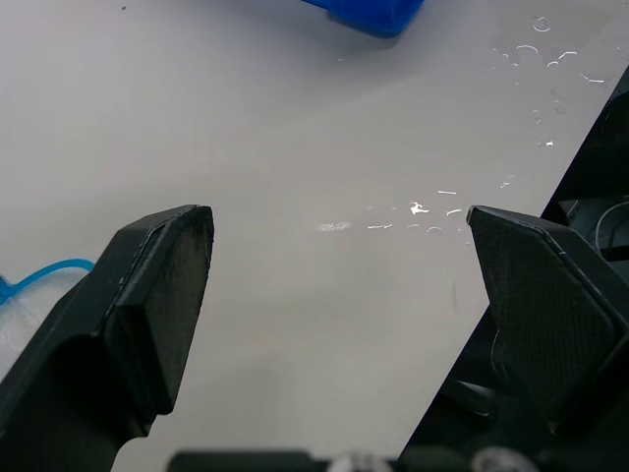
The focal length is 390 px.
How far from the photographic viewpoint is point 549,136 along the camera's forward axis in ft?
0.634

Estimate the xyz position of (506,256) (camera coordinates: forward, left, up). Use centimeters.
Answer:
(8.1, -4.2, -0.4)

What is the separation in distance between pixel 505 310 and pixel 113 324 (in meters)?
0.076

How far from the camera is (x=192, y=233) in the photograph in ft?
0.266

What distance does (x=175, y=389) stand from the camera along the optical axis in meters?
0.071

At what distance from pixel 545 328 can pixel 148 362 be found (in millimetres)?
69

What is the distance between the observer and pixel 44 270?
16.6cm

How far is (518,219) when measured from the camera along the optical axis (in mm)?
78

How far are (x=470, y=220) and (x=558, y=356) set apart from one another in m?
0.042

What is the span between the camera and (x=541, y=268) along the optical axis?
0.227ft

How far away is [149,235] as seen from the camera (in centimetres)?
7.0

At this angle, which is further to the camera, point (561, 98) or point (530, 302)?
point (561, 98)

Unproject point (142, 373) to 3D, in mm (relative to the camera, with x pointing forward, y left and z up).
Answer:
(62, 27, -22)

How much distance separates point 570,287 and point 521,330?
17mm

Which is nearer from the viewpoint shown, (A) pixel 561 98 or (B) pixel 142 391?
(B) pixel 142 391

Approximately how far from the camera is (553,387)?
0.216ft

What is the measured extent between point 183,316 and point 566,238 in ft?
0.242

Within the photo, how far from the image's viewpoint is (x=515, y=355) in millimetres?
78

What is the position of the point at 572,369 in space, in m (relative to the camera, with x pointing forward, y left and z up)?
(0.062, -0.043, -0.022)

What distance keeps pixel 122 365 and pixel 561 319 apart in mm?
72
